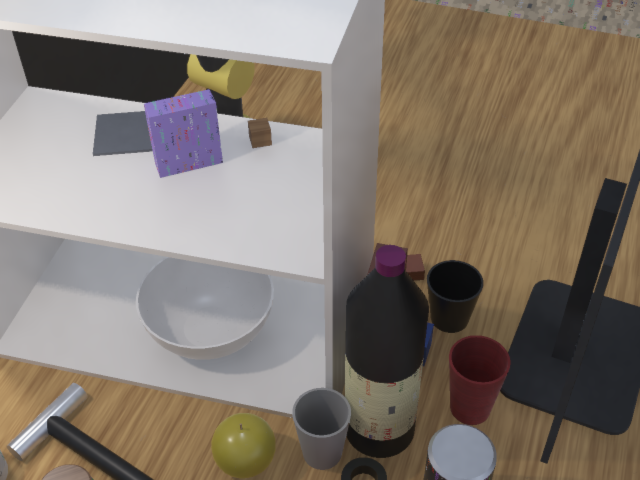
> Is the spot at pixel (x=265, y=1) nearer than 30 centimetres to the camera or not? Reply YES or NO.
NO
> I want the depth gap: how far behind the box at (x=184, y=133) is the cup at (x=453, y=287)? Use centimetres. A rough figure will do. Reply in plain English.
It's 23 centimetres deeper.
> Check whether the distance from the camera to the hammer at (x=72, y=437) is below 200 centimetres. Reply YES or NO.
YES
